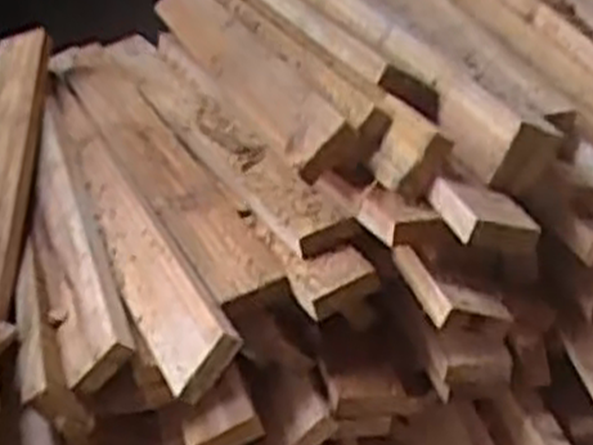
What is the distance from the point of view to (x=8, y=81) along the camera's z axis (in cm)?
97.2

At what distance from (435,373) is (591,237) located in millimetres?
151

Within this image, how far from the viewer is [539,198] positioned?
0.680 metres

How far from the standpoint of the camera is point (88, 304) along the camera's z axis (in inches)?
27.94

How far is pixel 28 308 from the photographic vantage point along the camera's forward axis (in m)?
0.734

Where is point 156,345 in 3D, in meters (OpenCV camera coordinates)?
(-0.098, 0.086, 0.673)

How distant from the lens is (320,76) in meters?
0.786

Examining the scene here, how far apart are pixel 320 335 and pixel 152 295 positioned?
13.3 cm

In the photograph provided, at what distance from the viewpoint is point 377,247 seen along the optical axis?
688mm

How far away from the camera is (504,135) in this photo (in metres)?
0.678

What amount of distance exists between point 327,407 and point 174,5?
1.917 feet

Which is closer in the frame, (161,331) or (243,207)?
(161,331)

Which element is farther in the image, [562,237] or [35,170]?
[35,170]

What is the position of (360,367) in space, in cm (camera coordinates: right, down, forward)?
(5.0, 11.2, 75.0)

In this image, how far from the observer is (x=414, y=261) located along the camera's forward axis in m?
0.678

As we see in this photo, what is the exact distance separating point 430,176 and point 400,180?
0.067ft

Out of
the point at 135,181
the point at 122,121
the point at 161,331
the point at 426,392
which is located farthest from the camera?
the point at 122,121

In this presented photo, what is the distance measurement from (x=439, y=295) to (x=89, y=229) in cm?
30.9

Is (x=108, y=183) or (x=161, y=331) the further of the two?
(x=108, y=183)

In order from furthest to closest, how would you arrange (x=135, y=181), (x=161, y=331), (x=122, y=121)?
(x=122, y=121), (x=135, y=181), (x=161, y=331)

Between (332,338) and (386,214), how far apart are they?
121mm

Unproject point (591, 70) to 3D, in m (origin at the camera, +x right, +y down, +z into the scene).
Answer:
(0.257, -0.133, 0.853)

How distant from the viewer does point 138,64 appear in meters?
1.083
